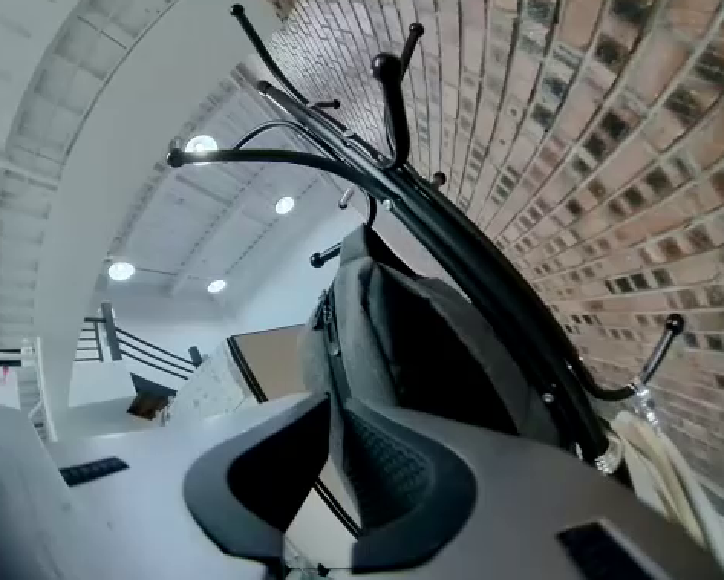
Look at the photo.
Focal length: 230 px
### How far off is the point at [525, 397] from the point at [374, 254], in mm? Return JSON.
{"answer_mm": 188}

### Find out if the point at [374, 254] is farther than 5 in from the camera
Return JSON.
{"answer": true}

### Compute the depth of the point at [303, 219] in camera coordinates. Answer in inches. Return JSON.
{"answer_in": 211.6}

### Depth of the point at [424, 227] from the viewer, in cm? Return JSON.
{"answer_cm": 21.7}

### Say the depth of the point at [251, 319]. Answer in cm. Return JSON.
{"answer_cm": 522.7}

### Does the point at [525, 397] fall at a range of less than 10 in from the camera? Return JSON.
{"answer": true}

